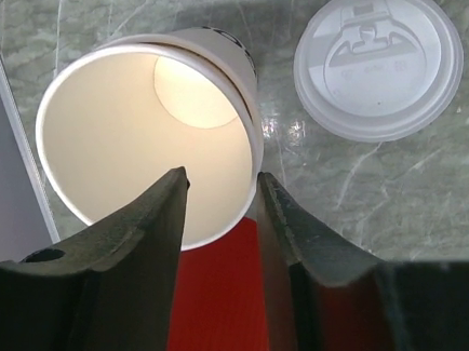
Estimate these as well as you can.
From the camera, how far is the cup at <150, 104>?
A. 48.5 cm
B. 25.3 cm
B
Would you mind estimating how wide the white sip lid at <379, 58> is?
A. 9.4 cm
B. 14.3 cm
A
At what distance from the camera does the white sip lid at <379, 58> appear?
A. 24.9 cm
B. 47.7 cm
A
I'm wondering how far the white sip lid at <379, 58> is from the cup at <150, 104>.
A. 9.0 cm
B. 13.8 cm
B
